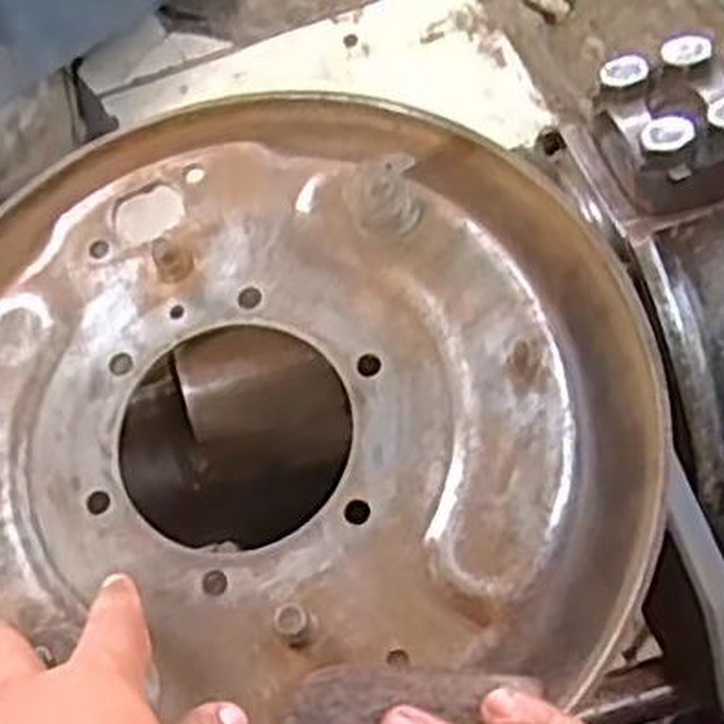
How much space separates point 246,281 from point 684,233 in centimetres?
16.8

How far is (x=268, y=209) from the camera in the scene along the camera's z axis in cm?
43.9

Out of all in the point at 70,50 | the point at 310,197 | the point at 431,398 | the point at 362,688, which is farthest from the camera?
the point at 70,50

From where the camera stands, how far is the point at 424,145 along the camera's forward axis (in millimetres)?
452

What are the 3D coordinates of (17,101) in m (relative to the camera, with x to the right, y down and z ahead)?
(-0.255, -0.192, 0.799)

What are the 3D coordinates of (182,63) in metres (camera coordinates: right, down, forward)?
(-0.155, -0.255, 0.938)

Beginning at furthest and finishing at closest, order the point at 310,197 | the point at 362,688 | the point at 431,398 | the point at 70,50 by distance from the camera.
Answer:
the point at 70,50 → the point at 310,197 → the point at 431,398 → the point at 362,688

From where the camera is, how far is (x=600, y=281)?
0.414 m

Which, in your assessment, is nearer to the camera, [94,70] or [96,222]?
[96,222]

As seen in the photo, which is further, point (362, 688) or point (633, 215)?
point (633, 215)

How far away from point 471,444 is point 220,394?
0.342 feet

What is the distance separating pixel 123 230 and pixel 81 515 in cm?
12.2

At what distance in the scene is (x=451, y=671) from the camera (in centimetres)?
35.7

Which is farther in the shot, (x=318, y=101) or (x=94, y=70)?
(x=94, y=70)

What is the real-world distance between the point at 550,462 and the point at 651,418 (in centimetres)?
4.3

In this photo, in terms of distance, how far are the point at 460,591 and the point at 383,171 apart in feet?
0.519

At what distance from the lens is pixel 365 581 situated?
0.374m

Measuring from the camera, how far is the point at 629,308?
16.02 inches

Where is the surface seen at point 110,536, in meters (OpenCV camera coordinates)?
(-0.094, 0.065, 0.396)

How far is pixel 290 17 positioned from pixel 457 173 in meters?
0.570

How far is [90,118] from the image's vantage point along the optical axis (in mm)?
882

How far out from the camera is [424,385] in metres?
0.400

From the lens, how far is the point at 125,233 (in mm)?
447
